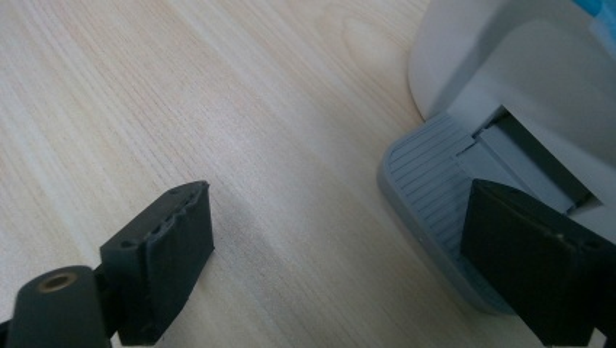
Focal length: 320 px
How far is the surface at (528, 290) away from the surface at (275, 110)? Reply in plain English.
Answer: Somewhere around 4.1 inches.
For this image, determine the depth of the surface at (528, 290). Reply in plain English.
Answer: Maybe 2.7 inches.
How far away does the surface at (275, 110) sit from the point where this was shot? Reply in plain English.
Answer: Roughly 5.2 inches.
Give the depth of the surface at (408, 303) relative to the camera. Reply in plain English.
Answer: 4.1 inches from the camera.
